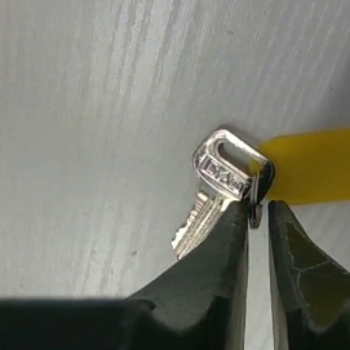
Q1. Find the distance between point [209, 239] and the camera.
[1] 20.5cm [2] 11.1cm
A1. [2]

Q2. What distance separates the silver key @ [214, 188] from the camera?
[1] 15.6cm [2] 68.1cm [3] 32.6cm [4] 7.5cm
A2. [1]

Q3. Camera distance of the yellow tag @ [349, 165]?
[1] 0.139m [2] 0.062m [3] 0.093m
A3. [1]

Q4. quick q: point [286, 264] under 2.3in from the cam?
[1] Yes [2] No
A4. [2]

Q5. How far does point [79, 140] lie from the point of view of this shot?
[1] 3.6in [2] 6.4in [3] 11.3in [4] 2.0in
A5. [2]

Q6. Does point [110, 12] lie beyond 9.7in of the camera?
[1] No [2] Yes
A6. [1]

